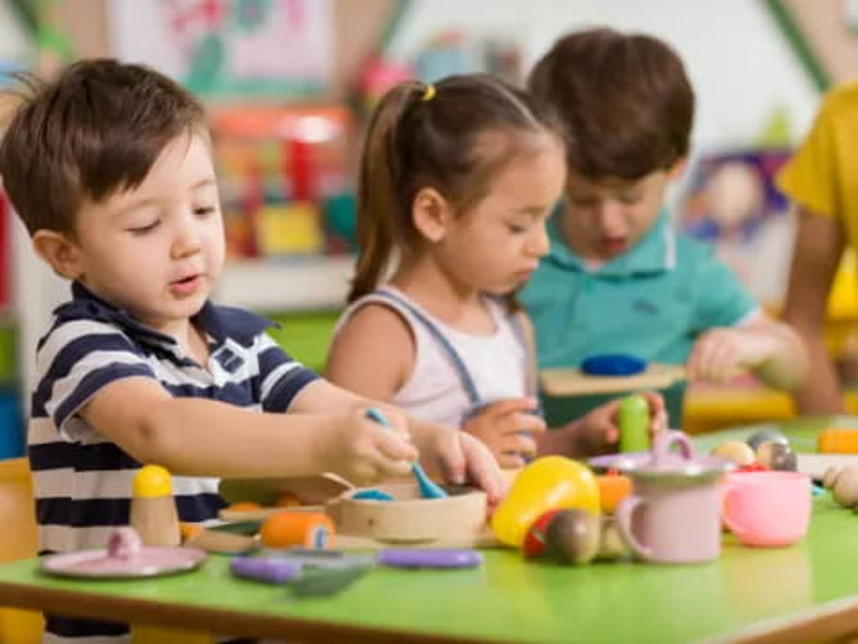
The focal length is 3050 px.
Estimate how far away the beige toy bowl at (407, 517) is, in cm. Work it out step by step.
Edge pixels: (326, 511), (487, 511)
True size ~ 12.3 cm
Size in the image = 487 - 326 = 161 px
Distance = focal length * true size / size in the image = 3050 * 12.3 / 161 = 233.0 cm
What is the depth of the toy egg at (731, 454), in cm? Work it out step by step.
Edge pixels: (718, 444), (755, 461)
True size ~ 3.4 cm
Size in the image = sqrt((755 - 718)**2 + (461 - 444)**2) = 41 px
Distance = focal length * true size / size in the image = 3050 * 3.4 / 41 = 252.9 cm
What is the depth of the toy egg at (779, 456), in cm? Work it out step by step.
Edge pixels: (756, 456), (797, 456)
True size ~ 3.4 cm
Size in the image = 797 - 756 = 41 px
Distance = focal length * true size / size in the image = 3050 * 3.4 / 41 = 252.9 cm
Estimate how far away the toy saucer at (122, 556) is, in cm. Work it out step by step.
Edge pixels: (42, 560), (206, 559)
True size ~ 12.0 cm
Size in the image = sqrt((206 - 42)**2 + (560 - 559)**2) = 164 px
Distance = focal length * true size / size in the image = 3050 * 12.0 / 164 = 223.2 cm
